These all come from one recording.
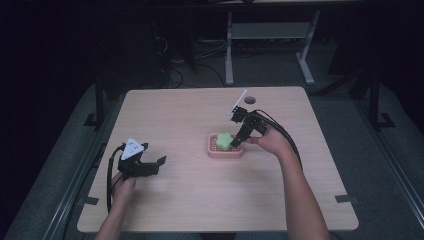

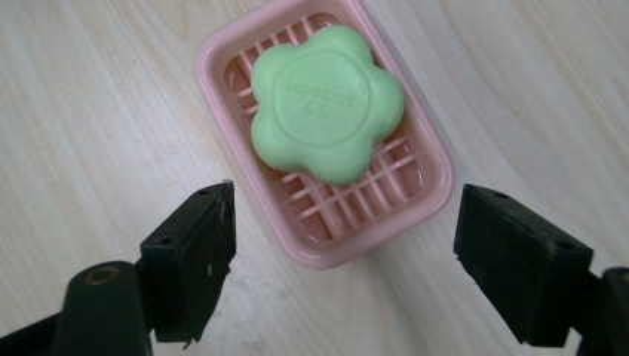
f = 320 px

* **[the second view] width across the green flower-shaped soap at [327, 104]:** 5.8 centimetres
